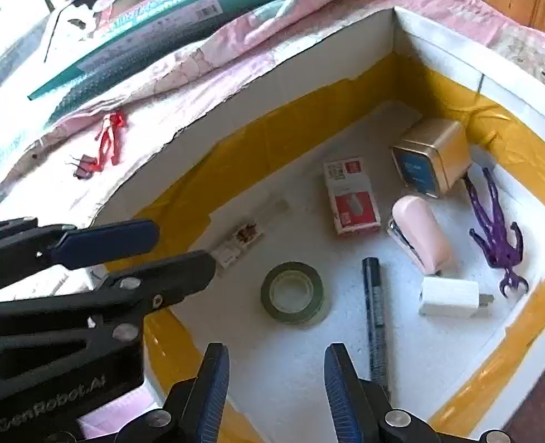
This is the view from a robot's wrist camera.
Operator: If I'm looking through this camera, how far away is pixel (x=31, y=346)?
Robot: About 6.7 centimeters.
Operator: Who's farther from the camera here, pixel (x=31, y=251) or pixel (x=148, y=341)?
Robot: Pixel (x=148, y=341).
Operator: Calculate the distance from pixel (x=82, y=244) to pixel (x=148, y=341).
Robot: About 6.6 centimeters.
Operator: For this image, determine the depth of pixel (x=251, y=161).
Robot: About 26.1 centimeters.
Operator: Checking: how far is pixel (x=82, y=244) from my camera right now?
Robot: About 14.4 centimeters.
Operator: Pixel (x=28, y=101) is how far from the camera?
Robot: About 48.7 centimeters.
